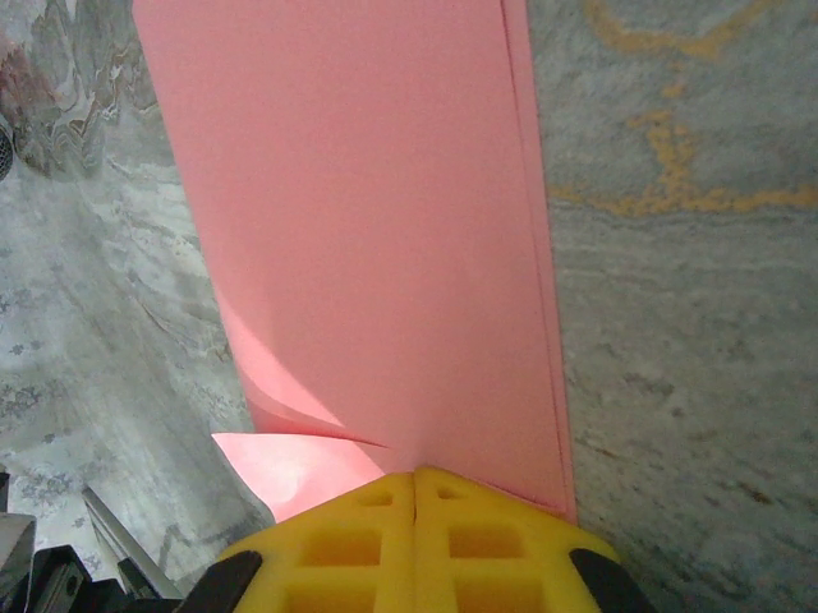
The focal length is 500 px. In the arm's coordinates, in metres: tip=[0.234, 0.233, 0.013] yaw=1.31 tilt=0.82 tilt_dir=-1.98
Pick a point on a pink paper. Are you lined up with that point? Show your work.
Pink paper: pixel (355, 139)
Spot straight below the gripper: (423, 491)
Error right in the picture ≈ -0.012 m
Error up in the picture ≈ 0.064 m
Picture right, in the arm's axes = (cos(yaw), sin(yaw)) = (cos(1.31), sin(1.31)) = (0.258, 0.966)
Picture up, in the arm's axes = (-sin(yaw), cos(yaw)) = (-0.966, 0.258)
Move = error right · picture right + error up · picture up = -0.012 · (0.258, 0.966) + 0.064 · (-0.966, 0.258) = (-0.065, 0.005) m
Target = tip + move = (0.234, 0.233) + (-0.065, 0.005) = (0.169, 0.238) m
Distance to move = √((-0.065)² + 0.005²) = 0.065 m
Lined up (within 0.02 m)? 0.065 ≥ 0.02, so no
